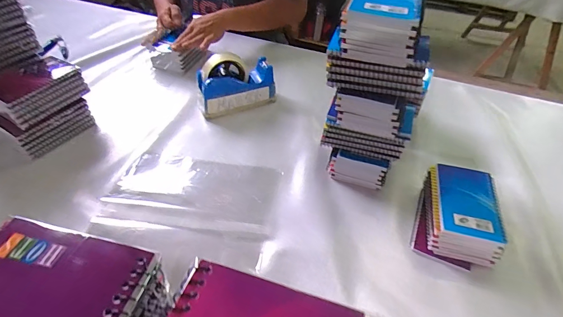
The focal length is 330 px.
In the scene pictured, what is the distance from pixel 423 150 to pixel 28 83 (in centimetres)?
74.3

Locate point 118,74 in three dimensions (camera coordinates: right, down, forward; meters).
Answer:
(-0.344, -0.177, 0.703)

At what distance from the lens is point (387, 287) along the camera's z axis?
0.446m

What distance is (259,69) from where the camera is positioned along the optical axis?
68.0cm

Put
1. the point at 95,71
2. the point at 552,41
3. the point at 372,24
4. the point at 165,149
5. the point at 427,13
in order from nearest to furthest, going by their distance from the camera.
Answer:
1. the point at 372,24
2. the point at 165,149
3. the point at 95,71
4. the point at 552,41
5. the point at 427,13

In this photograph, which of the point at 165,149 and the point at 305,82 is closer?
the point at 165,149

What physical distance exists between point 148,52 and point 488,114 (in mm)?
771

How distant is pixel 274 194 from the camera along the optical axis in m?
0.545

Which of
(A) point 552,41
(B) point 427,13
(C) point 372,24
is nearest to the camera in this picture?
(C) point 372,24

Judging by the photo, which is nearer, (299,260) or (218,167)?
(299,260)

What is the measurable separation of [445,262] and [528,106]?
507 millimetres

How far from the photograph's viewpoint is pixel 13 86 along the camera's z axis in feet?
1.878

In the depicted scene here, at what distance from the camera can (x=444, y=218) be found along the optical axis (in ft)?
1.512

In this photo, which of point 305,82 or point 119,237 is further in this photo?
point 305,82

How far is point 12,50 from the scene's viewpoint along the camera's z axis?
568 mm

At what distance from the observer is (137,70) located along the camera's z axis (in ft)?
2.444

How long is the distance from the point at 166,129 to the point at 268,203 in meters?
0.269

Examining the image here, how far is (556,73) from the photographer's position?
219.8cm

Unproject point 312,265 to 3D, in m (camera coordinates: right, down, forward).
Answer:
(0.043, 0.148, 0.458)

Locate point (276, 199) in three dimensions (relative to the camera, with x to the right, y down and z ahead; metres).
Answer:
(-0.009, 0.066, 0.535)

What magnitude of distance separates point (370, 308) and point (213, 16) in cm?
68.7

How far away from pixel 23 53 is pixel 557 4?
2.046 m

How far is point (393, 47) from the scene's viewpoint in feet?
1.316
